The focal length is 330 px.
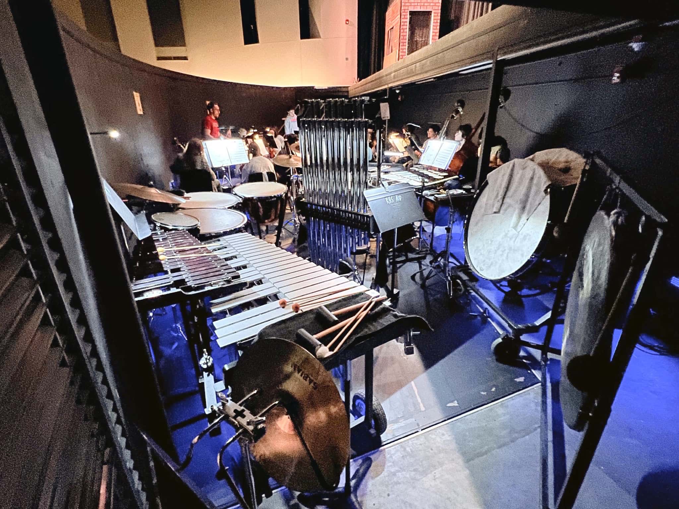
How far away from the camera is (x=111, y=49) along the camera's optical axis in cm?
438

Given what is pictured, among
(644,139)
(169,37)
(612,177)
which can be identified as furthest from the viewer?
(169,37)

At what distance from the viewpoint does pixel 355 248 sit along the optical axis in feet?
12.5

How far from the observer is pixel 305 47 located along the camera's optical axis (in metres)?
12.9

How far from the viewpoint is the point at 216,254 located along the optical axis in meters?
2.77

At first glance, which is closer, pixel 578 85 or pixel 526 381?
pixel 526 381

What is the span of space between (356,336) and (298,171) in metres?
6.28

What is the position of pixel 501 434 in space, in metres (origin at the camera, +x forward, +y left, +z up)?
(2.55, -1.25, -1.40)

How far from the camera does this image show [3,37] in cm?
119

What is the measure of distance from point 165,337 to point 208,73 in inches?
513

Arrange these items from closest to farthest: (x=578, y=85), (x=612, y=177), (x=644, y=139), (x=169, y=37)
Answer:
1. (x=612, y=177)
2. (x=644, y=139)
3. (x=578, y=85)
4. (x=169, y=37)

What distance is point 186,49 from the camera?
13203mm

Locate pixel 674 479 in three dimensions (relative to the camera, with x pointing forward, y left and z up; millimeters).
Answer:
(2225, -2262, -1522)

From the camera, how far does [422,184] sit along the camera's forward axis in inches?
177

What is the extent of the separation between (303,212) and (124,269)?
257 centimetres

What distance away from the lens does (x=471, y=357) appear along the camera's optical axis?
340cm

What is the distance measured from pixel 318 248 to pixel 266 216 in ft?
5.11

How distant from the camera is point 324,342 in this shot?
5.59 feet

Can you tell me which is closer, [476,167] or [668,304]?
[668,304]

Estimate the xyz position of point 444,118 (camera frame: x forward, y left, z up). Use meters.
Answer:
(8.30, -2.65, 3.44)

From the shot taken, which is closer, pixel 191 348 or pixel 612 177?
pixel 612 177

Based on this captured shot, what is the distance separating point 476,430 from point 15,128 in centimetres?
321

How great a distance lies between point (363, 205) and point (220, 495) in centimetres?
268
